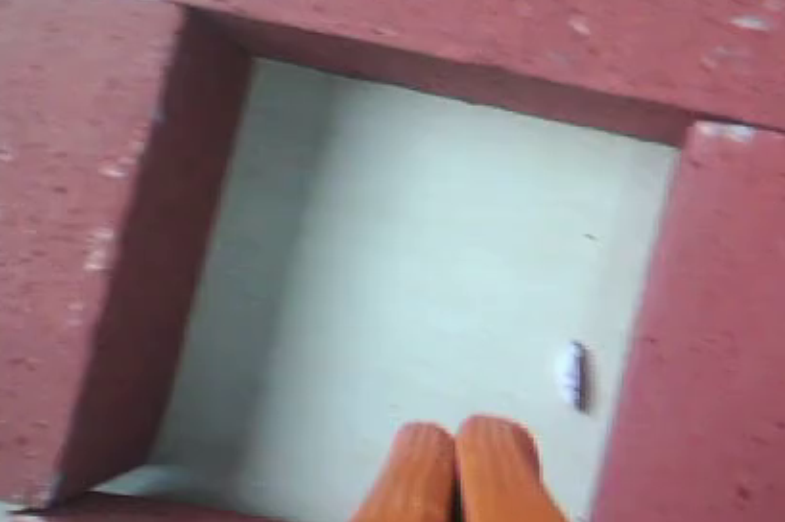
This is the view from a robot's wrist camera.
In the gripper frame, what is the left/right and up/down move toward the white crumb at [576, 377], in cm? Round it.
Right by 3 centimetres, down by 5 centimetres
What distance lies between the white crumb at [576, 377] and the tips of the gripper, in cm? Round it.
About 13 centimetres
